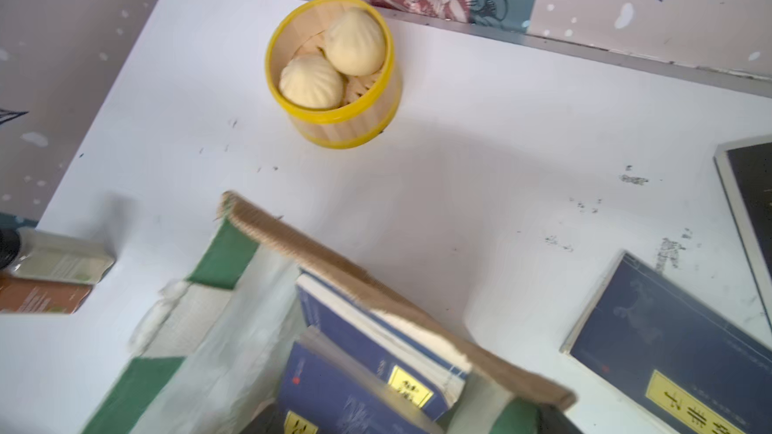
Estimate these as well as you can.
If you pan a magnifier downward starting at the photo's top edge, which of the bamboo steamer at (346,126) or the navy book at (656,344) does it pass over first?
the bamboo steamer
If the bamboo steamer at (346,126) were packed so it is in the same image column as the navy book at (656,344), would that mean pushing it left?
no
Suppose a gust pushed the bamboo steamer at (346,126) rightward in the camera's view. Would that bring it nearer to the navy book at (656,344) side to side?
yes
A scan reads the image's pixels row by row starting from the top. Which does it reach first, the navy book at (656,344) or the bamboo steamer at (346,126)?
the bamboo steamer
